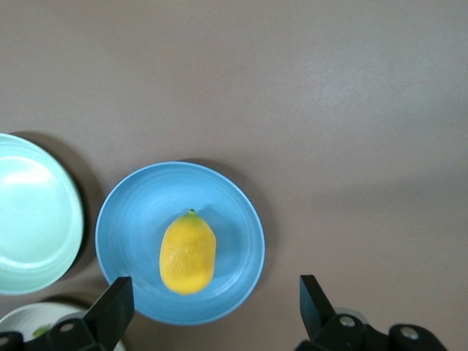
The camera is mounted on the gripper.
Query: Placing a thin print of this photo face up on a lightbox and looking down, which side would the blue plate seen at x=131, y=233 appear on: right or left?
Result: Left
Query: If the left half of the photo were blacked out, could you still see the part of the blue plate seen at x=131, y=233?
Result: No
